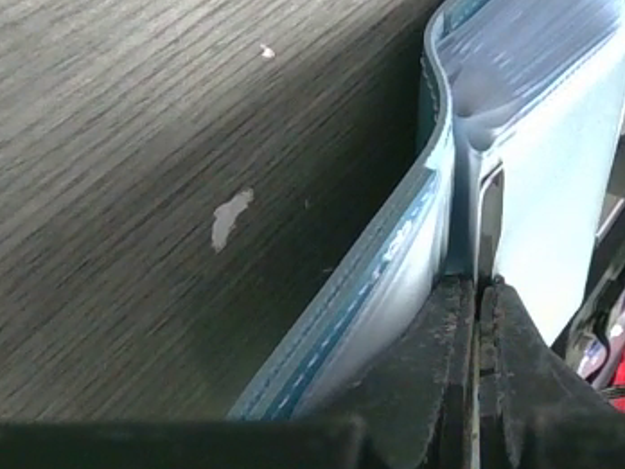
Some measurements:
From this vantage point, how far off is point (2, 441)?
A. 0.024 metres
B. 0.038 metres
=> B
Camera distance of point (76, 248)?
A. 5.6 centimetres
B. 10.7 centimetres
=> B
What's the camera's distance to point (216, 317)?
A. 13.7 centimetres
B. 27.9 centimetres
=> A
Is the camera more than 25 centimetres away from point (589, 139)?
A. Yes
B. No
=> B
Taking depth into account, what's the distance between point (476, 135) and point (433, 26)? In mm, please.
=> 24 millimetres
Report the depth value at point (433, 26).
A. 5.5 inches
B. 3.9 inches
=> A
